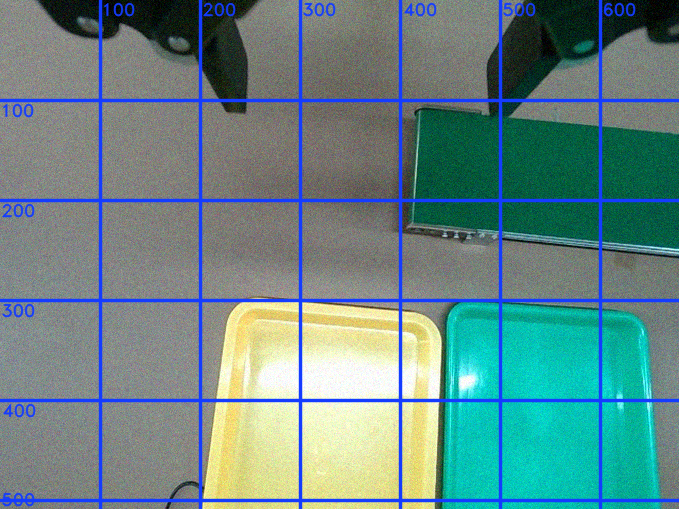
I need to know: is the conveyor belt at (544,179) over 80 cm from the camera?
no
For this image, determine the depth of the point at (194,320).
Roughly 53.2 cm.
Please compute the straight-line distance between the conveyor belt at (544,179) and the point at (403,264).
~20.1 cm
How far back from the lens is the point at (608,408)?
51.5 cm, roughly.
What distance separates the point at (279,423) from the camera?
50.9 cm or so.
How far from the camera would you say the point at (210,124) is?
Somewhere near 58.2 cm.
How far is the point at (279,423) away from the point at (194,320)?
roughly 17.0 cm
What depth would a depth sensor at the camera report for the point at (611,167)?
49.8 cm, roughly.
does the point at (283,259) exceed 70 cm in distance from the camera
no
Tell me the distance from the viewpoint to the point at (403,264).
It's 54.8 cm away.
